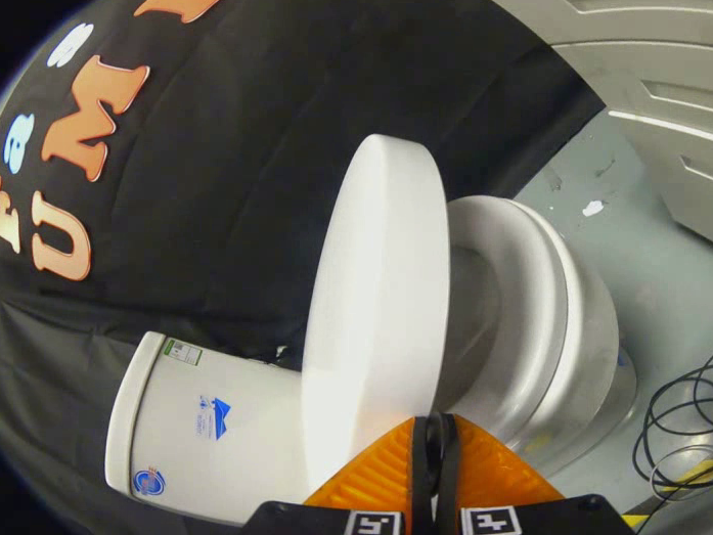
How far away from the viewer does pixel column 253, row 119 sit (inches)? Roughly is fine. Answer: 33 in.
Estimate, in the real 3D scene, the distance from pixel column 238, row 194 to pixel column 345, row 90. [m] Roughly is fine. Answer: 0.47 m.
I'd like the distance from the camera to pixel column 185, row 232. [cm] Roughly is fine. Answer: 99 cm.
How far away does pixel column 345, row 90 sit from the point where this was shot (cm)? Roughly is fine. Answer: 82 cm.
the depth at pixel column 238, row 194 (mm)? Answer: 959 mm.
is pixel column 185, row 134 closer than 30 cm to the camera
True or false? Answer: False.
